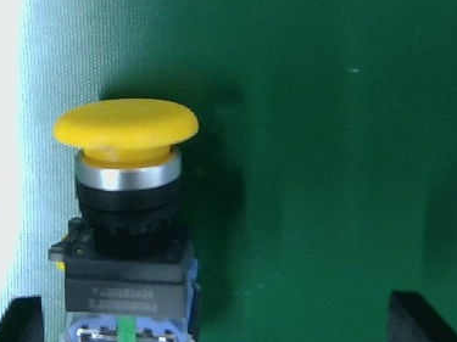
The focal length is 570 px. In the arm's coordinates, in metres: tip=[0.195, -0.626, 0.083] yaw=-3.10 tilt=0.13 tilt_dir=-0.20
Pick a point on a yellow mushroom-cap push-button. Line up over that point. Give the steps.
Yellow mushroom-cap push-button: at (126, 200)
Going straight down, the gripper lands at: (215, 281)
Gap right in the image ≈ -0.022 m
Gap up in the image ≈ 0.034 m
Image right, in the arm's axes = (cos(yaw), sin(yaw)) = (cos(-3.10), sin(-3.10)) = (-0.999, -0.042)
Image up, in the arm's axes = (-sin(yaw), cos(yaw)) = (0.042, -0.999)
Move = gap right * image right + gap up * image up = -0.022 * (-0.999, -0.042) + 0.034 * (0.042, -0.999) = (0.023, -0.033) m
Goal = tip + move = (0.195, -0.626) + (0.023, -0.033) = (0.218, -0.659) m
Length of the move = sqrt(0.023^2 + (-0.033)^2) = 0.040 m
Lined up before moving (within 0.02 m)? 0.040 >= 0.02, so no
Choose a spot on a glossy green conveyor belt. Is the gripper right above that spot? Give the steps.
Glossy green conveyor belt: at (364, 116)
Going straight down, the gripper lands at: (215, 281)
Gap right in the image ≈ 0.044 m
Gap up in the image ≈ 0.053 m
Image right, in the arm's axes = (cos(yaw), sin(yaw)) = (cos(-3.10), sin(-3.10)) = (-0.999, -0.042)
Image up, in the arm's axes = (-sin(yaw), cos(yaw)) = (0.042, -0.999)
Move = gap right * image right + gap up * image up = 0.044 * (-0.999, -0.042) + 0.053 * (0.042, -0.999) = (-0.042, -0.055) m
Goal = tip + move = (0.195, -0.626) + (-0.042, -0.055) = (0.153, -0.681) m
Length of the move = sqrt((-0.042)^2 + (-0.055)^2) = 0.069 m
Lined up (within 0.02 m)? 0.069 >= 0.02, so no
